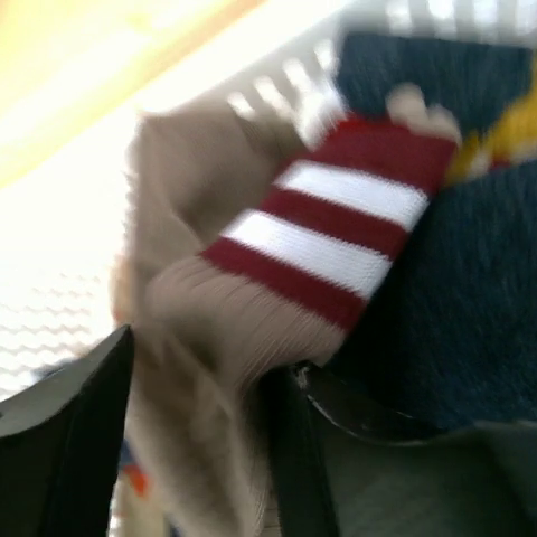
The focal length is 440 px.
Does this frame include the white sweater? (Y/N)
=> N
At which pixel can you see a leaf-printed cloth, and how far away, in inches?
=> I don't see the leaf-printed cloth anywhere in the frame.
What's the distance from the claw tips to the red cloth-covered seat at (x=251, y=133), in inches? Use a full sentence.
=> I can't tell, because I don't see any red cloth-covered seat.
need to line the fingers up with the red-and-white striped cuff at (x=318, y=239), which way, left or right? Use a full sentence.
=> Relative to my fingers, the red-and-white striped cuff at (x=318, y=239) is on my right.
